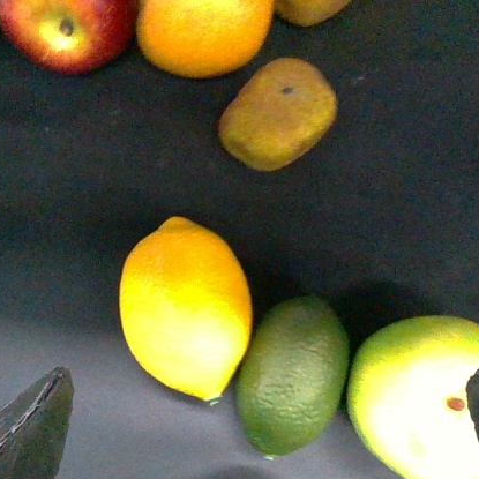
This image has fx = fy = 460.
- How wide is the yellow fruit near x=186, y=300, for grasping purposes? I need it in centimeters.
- Approximately 6.9 cm
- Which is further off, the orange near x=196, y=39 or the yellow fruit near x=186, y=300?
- The orange
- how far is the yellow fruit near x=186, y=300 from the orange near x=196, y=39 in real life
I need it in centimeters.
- Approximately 15.3 cm
